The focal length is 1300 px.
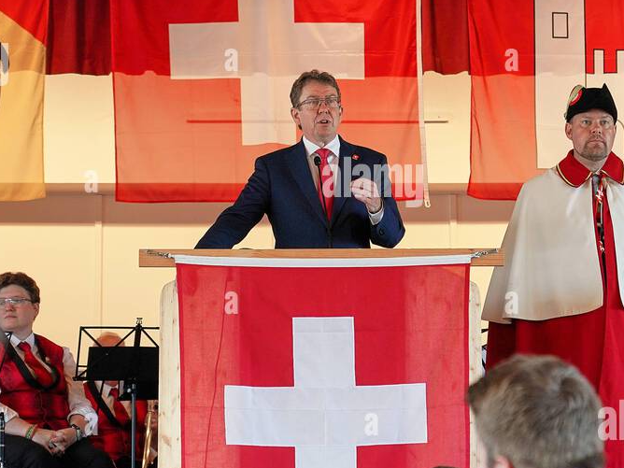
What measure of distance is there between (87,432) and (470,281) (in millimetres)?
2059

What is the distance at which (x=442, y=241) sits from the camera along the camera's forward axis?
7.96 metres

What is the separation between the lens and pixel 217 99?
19.8 feet

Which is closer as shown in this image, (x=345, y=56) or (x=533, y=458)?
(x=533, y=458)

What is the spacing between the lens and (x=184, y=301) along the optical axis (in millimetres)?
3517

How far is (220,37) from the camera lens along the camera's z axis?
6.04 m

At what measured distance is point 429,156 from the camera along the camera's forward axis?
788 cm

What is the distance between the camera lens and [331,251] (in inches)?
137

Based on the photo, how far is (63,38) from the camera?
6.34 m

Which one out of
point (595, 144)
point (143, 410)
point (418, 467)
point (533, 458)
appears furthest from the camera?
point (143, 410)

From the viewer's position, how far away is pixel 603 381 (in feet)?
13.1

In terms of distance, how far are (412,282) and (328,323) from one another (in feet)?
0.86

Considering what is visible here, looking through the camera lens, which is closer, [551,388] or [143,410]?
[551,388]

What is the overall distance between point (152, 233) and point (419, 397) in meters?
4.83

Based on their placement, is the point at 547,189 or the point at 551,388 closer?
the point at 551,388

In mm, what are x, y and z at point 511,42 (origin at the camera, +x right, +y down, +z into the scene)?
(934, -897, 6024)

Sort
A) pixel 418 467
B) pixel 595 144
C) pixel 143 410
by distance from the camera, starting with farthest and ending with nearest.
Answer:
pixel 143 410, pixel 595 144, pixel 418 467

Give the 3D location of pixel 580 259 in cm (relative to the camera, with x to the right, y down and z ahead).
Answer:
(86, 8, 412)

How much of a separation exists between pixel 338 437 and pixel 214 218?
15.7 ft

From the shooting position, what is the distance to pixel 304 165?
4.22m

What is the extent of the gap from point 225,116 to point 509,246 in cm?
219

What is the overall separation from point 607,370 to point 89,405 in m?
2.13

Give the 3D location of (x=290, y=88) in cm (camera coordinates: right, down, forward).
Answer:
(-10, -68, 603)
